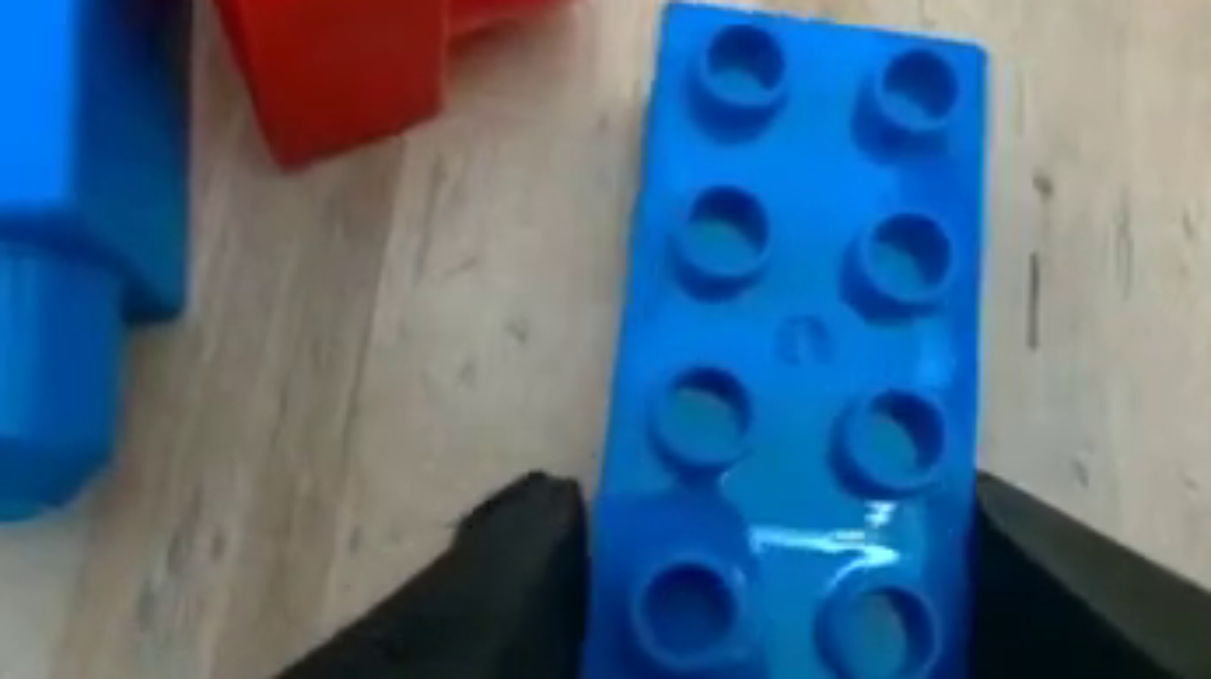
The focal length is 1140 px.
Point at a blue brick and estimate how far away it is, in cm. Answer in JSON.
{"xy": [799, 372], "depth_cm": 9.9}
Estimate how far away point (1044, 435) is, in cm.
11.8
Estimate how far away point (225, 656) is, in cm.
10.6
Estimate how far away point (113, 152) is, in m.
0.096
